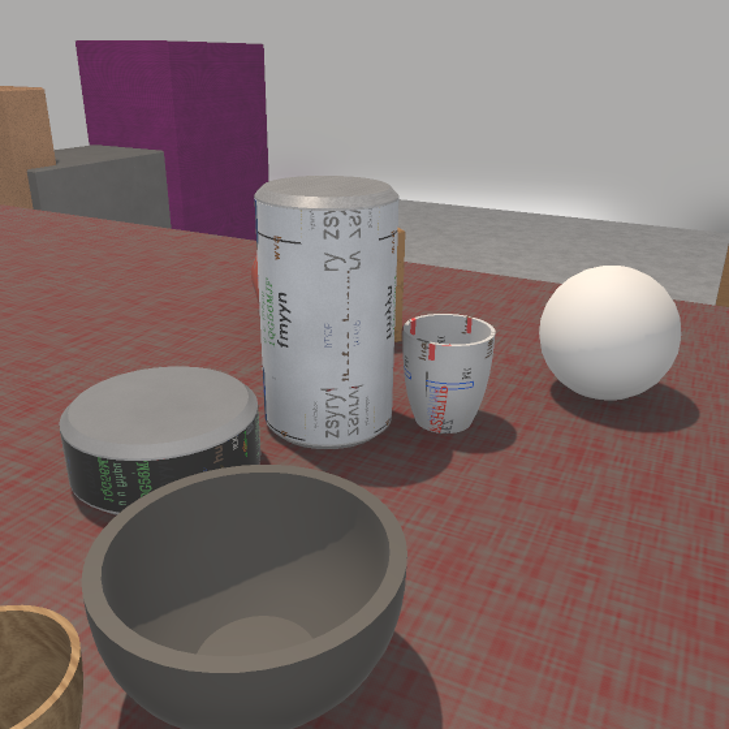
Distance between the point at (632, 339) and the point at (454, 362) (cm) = 9.4 centimetres
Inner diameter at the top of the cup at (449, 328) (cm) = 4.2 centimetres
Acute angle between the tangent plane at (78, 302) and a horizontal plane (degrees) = 0°
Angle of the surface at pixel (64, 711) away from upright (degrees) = 5°
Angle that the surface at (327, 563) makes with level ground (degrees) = 59°
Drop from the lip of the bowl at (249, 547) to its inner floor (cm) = 4.3 centimetres
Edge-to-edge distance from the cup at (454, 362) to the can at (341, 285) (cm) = 0.5 centimetres
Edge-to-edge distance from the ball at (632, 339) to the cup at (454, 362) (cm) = 3.9 centimetres
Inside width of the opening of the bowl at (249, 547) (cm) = 8.0 centimetres
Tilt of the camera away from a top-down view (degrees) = 66°
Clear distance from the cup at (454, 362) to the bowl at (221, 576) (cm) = 11.7 centimetres
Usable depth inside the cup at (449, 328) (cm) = 4.9 centimetres
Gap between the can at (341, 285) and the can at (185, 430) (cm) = 1.1 centimetres
